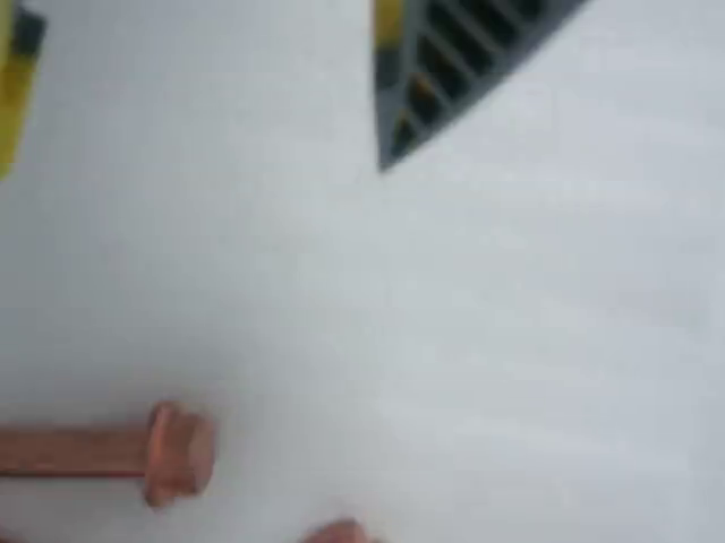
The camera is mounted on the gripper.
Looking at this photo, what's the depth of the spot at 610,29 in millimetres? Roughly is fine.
226 millimetres.

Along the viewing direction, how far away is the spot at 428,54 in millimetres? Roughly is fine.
79 millimetres.

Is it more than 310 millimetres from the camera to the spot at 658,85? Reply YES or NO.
NO.

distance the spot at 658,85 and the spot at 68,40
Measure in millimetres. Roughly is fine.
265 millimetres.

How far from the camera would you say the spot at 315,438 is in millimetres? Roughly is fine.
214 millimetres.

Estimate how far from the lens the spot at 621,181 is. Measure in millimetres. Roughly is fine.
219 millimetres.

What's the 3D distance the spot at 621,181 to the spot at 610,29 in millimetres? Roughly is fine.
68 millimetres.

